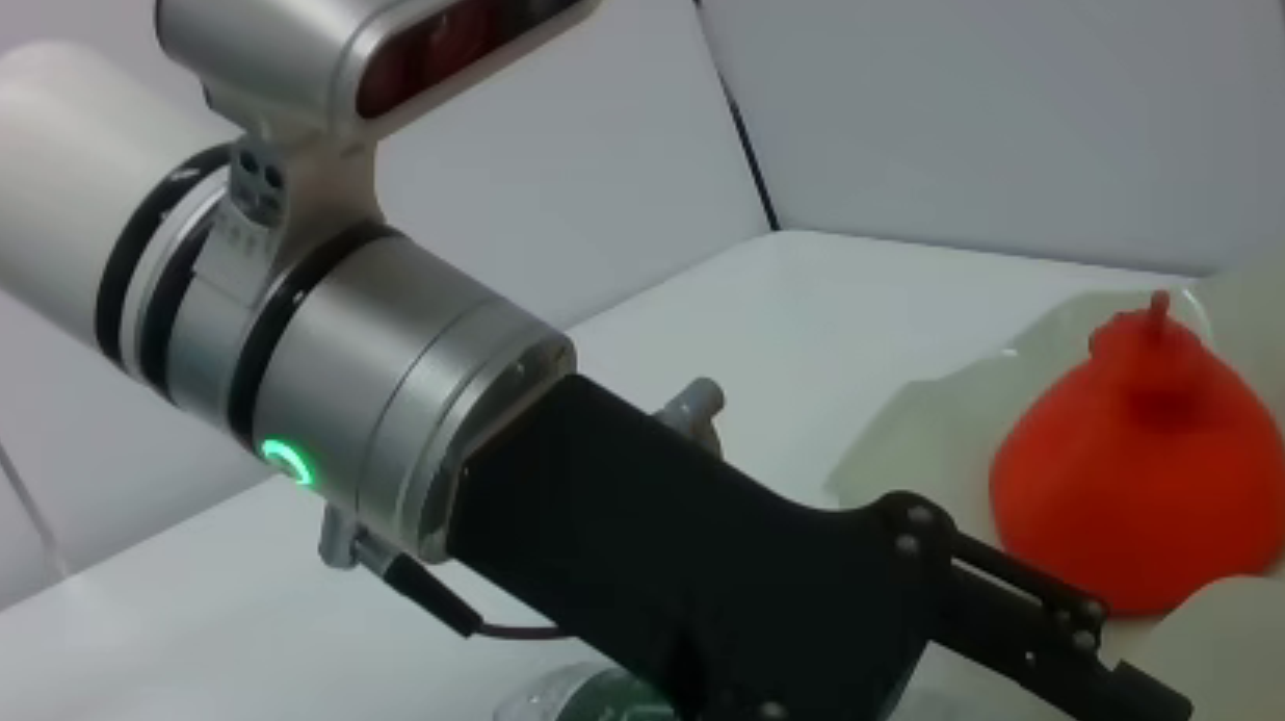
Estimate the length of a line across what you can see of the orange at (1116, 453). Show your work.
Real span ≈ 7.4 cm
Opposite edges: (1054, 385), (1226, 575)
Span in the image = √((1226 - 1054)² + (575 - 385)²) = 256 px
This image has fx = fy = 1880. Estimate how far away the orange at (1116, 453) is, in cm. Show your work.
Distance from the camera = focal length · real span / span in the image = 1880 · 7.4 / 256 = 54.3 cm
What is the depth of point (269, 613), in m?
0.757
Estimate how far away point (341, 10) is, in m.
0.316
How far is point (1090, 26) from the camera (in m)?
0.736
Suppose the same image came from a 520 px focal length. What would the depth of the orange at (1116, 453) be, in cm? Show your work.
Distance from the camera = focal length · real span / span in the image = 520 · 7.4 / 256 = 15.0 cm
